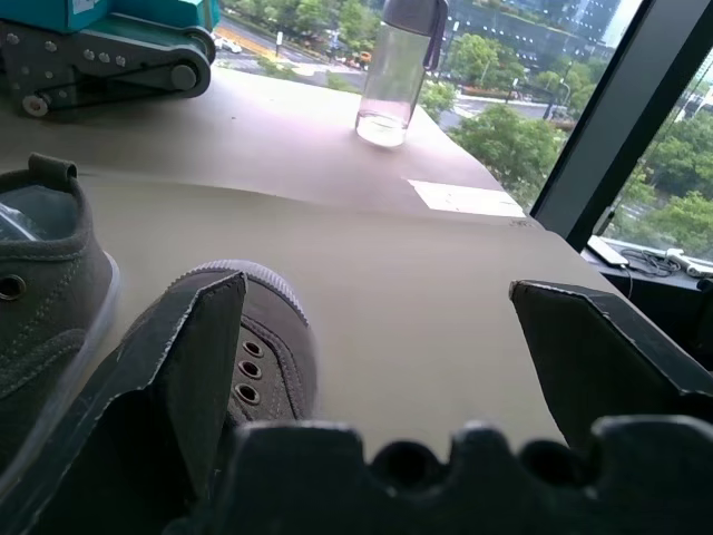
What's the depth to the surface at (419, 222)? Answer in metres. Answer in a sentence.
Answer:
The camera sees the surface at (419, 222) at a depth of 0.41 m.
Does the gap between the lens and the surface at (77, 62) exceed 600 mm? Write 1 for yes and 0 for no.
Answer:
0
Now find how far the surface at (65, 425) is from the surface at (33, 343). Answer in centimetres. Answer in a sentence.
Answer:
The direct distance between the surface at (33, 343) and the surface at (65, 425) works out to 11 cm.
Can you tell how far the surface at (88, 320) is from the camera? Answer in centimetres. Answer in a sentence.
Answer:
The surface at (88, 320) sits 18 cm from the camera.
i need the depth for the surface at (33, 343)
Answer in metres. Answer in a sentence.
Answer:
Relative to the camera, the surface at (33, 343) sits at a depth of 0.15 m.
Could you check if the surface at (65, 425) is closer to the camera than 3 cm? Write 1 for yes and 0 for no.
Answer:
0
